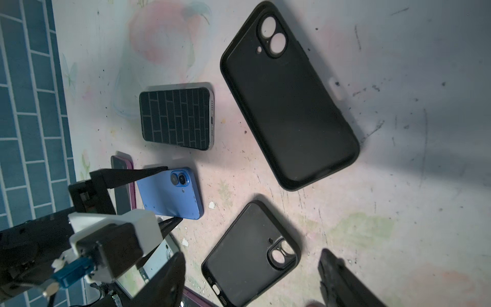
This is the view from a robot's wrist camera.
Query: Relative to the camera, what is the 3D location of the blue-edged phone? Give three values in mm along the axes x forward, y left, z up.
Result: (260, 120, -45)
